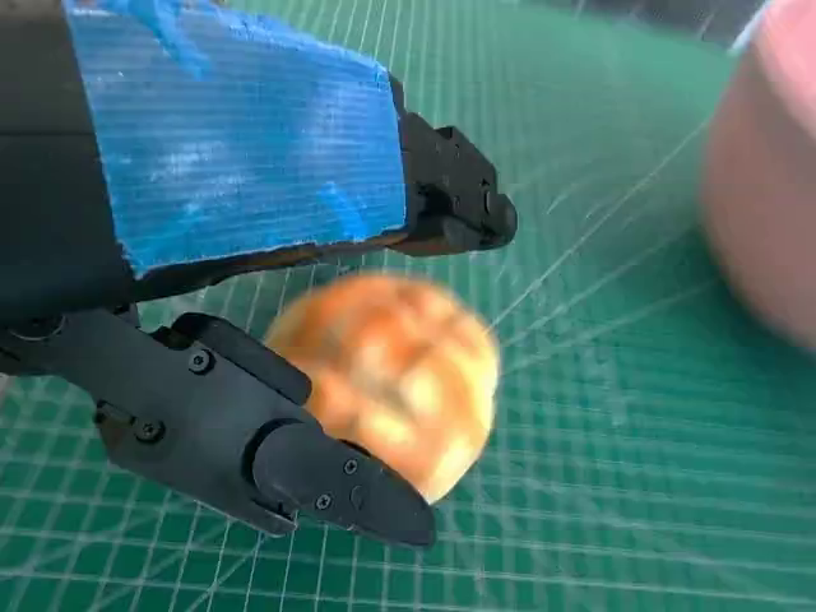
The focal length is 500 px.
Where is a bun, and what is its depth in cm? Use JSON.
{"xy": [394, 375], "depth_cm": 12.5}
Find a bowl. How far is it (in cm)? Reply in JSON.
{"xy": [772, 166], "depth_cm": 17.5}
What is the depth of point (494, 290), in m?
0.205
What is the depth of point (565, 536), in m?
0.158
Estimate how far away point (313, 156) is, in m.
0.070
